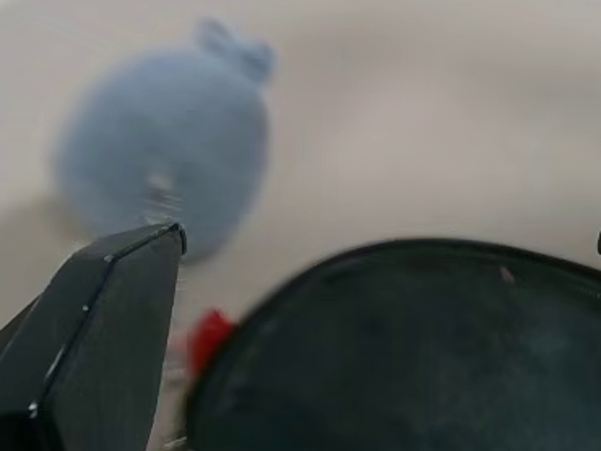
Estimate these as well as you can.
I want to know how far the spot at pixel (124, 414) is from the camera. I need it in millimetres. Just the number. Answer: 77
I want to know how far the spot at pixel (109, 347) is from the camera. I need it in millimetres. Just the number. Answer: 73
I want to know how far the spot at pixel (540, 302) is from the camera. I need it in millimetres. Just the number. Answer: 230
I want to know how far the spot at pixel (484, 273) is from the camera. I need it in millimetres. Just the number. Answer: 240
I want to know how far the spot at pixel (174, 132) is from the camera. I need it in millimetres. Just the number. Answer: 236
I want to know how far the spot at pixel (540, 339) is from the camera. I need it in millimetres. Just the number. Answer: 217
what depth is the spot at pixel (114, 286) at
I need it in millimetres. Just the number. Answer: 76
